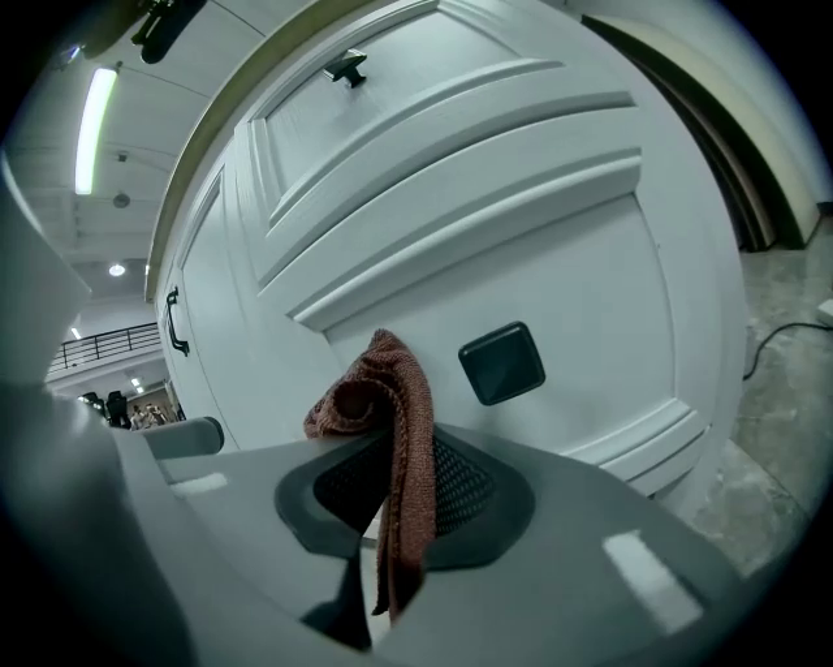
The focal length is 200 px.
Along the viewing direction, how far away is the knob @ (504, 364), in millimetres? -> 77 millimetres
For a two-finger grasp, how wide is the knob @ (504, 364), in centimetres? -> 3.2 centimetres
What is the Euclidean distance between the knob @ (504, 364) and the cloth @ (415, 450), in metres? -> 0.057 metres
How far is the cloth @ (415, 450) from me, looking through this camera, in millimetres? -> 83 millimetres
